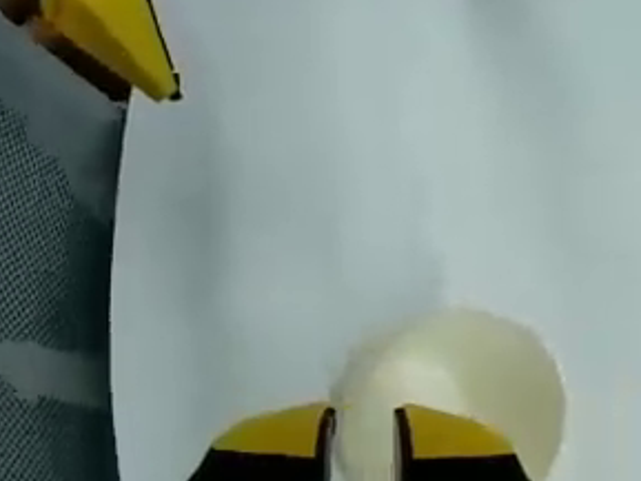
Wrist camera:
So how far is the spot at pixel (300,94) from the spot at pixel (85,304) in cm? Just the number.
20.2
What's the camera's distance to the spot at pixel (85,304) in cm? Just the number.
27.9
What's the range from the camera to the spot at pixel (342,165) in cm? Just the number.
28.3
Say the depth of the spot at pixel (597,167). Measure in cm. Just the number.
28.2
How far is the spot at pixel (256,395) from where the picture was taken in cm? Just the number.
24.1
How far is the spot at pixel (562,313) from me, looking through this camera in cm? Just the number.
25.2
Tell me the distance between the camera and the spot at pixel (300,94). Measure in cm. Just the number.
29.9
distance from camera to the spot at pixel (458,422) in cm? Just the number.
10.0
